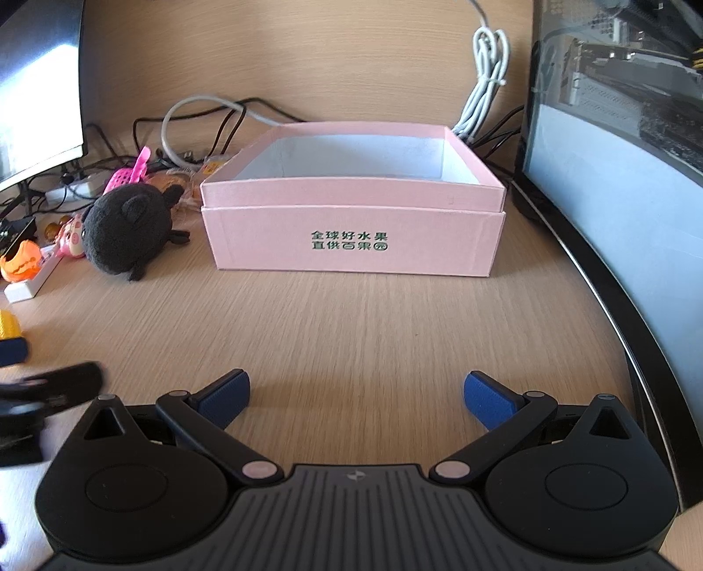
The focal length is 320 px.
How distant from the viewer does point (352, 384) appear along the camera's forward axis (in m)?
0.154

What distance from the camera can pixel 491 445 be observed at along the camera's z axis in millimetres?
63

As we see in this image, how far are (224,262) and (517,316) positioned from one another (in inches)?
7.90

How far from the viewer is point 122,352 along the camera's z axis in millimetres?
161

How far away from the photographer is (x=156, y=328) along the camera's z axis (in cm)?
17.8

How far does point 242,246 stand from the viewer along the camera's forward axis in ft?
0.687

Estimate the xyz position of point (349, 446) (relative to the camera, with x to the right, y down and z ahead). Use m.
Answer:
(-0.003, 0.064, 0.129)

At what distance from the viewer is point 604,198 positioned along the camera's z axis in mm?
173

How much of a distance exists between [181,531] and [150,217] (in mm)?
230

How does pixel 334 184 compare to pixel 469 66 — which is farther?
pixel 469 66

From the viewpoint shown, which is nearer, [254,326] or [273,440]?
[273,440]

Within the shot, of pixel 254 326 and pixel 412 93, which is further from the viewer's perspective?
pixel 412 93

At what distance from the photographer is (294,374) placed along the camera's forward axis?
0.157 meters

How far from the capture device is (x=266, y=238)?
0.673 feet

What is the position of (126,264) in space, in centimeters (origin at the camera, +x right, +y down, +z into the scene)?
(-17.1, -2.3, 19.9)

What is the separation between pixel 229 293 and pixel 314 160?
20.5 centimetres

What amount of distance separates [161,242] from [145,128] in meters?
0.317

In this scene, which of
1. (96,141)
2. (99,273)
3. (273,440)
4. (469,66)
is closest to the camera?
(273,440)

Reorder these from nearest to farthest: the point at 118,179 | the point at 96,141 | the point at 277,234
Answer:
the point at 277,234 → the point at 118,179 → the point at 96,141

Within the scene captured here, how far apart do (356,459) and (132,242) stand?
8.15 inches

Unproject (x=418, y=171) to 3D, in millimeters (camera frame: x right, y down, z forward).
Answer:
(69, -139, 350)

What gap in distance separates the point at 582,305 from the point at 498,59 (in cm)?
26.6

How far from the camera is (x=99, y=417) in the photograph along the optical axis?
6.2 centimetres
